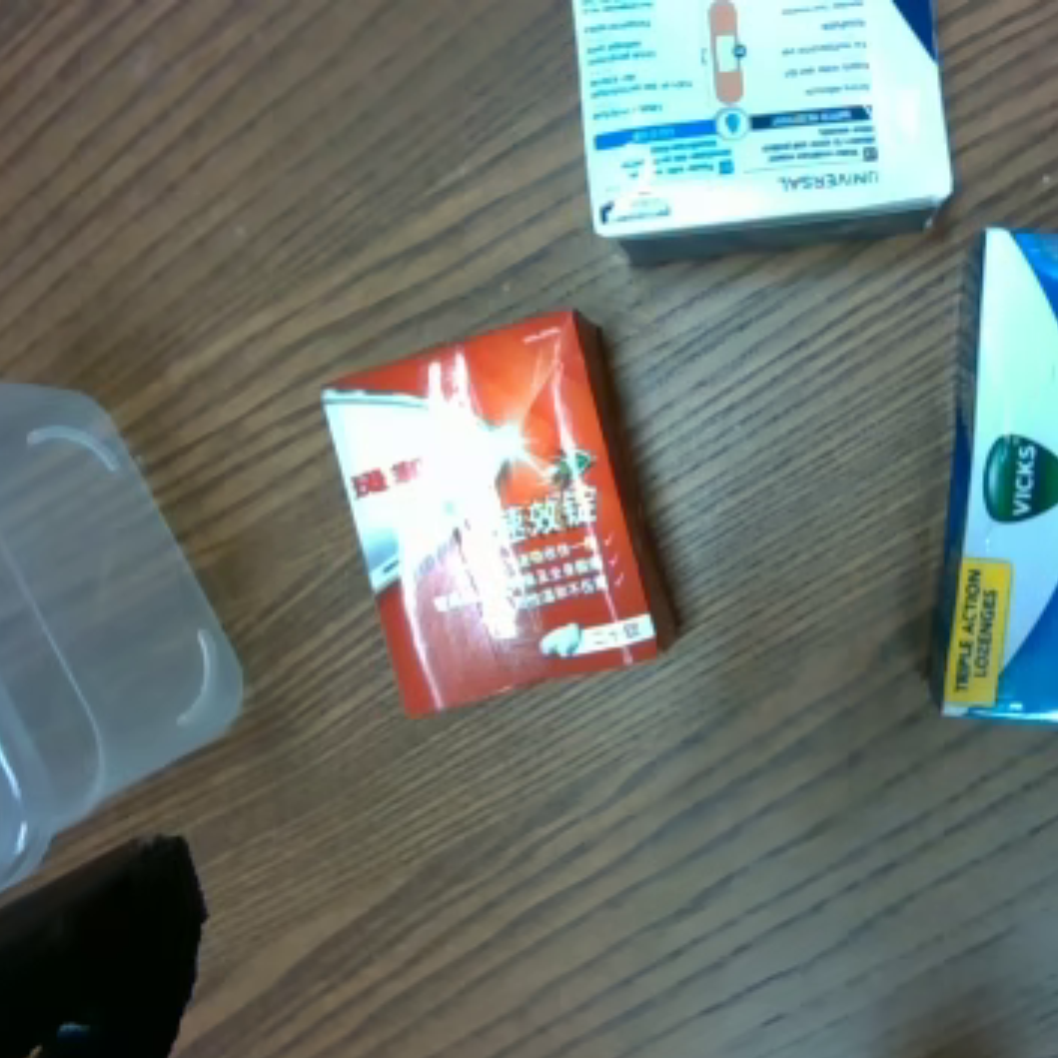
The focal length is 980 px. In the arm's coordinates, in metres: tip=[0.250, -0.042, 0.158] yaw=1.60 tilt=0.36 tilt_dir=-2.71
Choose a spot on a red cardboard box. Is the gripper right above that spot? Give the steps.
Red cardboard box: pixel (481, 454)
Spot straight below the gripper: (744, 604)
Gap right in the picture: about -0.063 m
Gap up in the picture: about 0.041 m
Picture right, in the arm's axes = (cos(yaw), sin(yaw)) = (cos(1.60), sin(1.60)) = (-0.029, 1.000)
Picture up, in the arm's axes = (-sin(yaw), cos(yaw)) = (-1.000, -0.029)
Move = gap right * picture right + gap up * picture up = -0.063 * (-0.029, 1.000) + 0.041 * (-1.000, -0.029) = (-0.039, -0.064) m
Target = tip + move = (0.250, -0.042) + (-0.039, -0.064) = (0.211, -0.106) m
Length of the move = sqrt((-0.039)^2 + (-0.064)^2) = 0.075 m
Lined up (within 0.02 m)? 0.075 >= 0.02, so no
